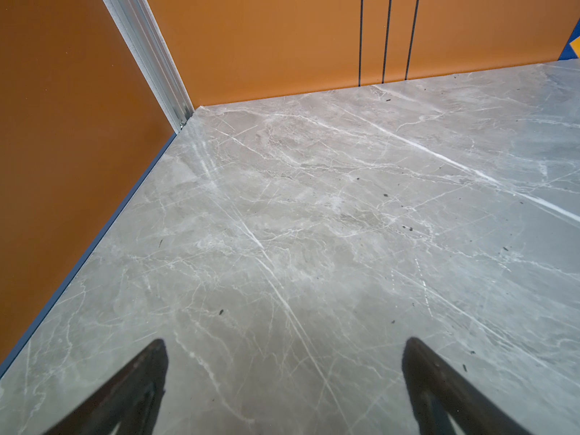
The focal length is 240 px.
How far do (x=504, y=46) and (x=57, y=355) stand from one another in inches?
24.76

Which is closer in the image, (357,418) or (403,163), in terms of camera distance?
(357,418)

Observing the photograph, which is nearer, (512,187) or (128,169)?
(512,187)

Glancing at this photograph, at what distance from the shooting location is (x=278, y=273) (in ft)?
0.673

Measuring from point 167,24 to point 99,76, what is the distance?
5.86 inches

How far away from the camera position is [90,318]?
0.690ft

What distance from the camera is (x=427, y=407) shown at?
0.273 feet

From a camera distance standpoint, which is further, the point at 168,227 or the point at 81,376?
the point at 168,227

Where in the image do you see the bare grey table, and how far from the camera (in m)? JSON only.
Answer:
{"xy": [323, 226], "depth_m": 0.228}

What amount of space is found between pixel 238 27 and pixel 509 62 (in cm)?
42.7

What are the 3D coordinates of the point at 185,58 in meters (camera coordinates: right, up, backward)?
(-0.191, 0.270, -0.438)

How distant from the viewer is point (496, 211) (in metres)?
0.204

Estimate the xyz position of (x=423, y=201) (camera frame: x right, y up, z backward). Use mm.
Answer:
(124, 15, -226)

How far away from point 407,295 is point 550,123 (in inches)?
10.25

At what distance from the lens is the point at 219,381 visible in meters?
0.162

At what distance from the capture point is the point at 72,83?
0.998ft

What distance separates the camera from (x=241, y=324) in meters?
0.183

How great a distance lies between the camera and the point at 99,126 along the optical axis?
1.098ft
